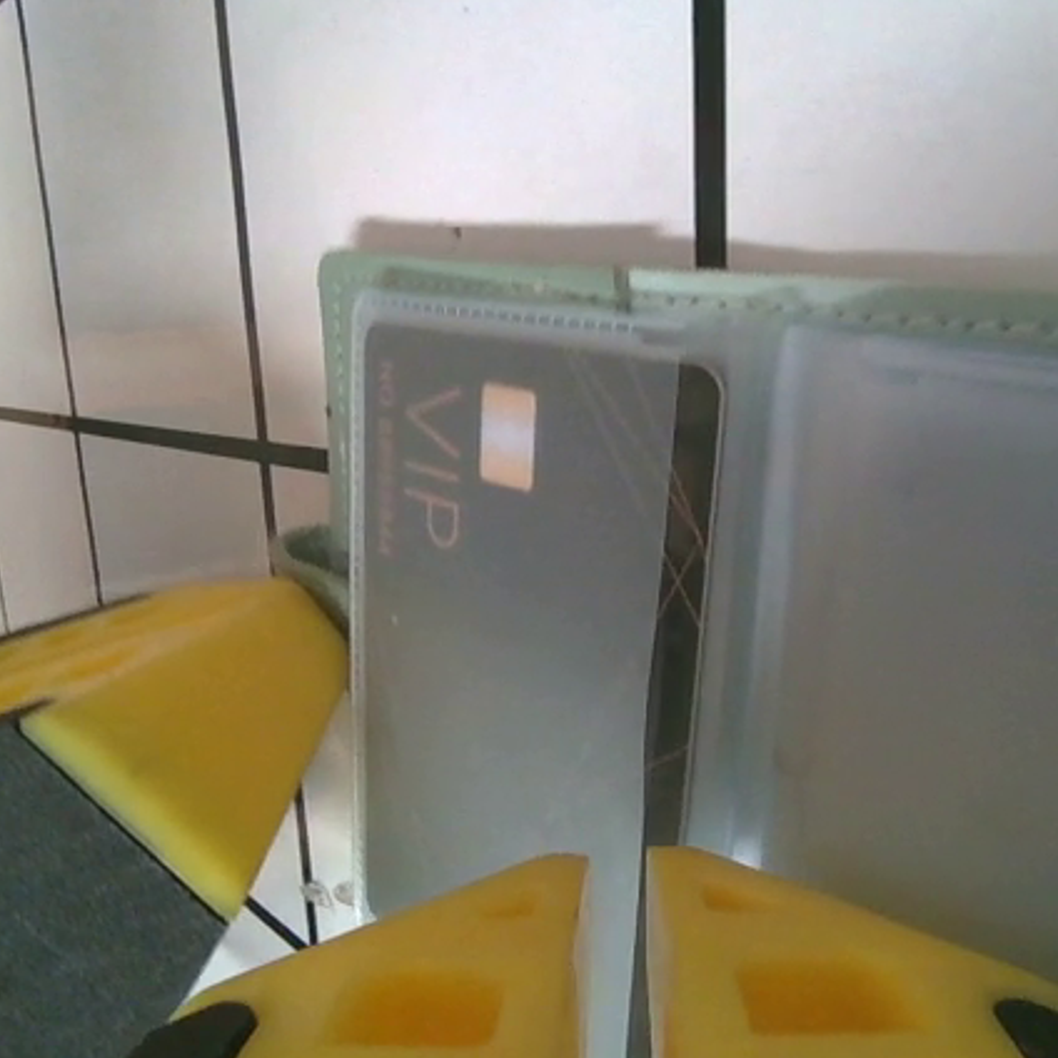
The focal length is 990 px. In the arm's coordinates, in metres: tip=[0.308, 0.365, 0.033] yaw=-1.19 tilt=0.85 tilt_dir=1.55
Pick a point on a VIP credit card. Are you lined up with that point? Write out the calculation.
VIP credit card: at (515, 652)
Where the gripper would land if it went straight down: (693, 862)
Error right in the image ~ -0.024 m
Error up in the image ~ 0.018 m
Image right, in the arm's axes = (cos(yaw), sin(yaw)) = (cos(-1.19), sin(-1.19)) = (0.372, -0.928)
Image up, in the arm's axes = (-sin(yaw), cos(yaw)) = (0.928, 0.372)
Move = error right * image right + error up * image up = -0.024 * (0.372, -0.928) + 0.018 * (0.928, 0.372) = (0.008, 0.029) m
Goal = tip + move = (0.308, 0.365) + (0.008, 0.029) = (0.316, 0.394) m
Length of the move = sqrt(0.008**2 + 0.029**2) = 0.030 m
Lined up (within 0.02 m)? 0.030 >= 0.02, so no
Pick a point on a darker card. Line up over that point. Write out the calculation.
Darker card: at (674, 652)
Where the gripper would land if it went straight down: (693, 862)
Error right in the image ~ -0.001 m
Error up in the image ~ 0.022 m
Image right, in the arm's axes = (cos(yaw), sin(yaw)) = (cos(-1.19), sin(-1.19)) = (0.372, -0.928)
Image up, in the arm's axes = (-sin(yaw), cos(yaw)) = (0.928, 0.372)
Move = error right * image right + error up * image up = -0.001 * (0.372, -0.928) + 0.022 * (0.928, 0.372) = (0.020, 0.009) m
Goal = tip + move = (0.308, 0.365) + (0.020, 0.009) = (0.328, 0.374) m
Length of the move = sqrt(0.020**2 + 0.009**2) = 0.022 m
Already lined up (within 0.02 m)? 0.022 >= 0.02, so no
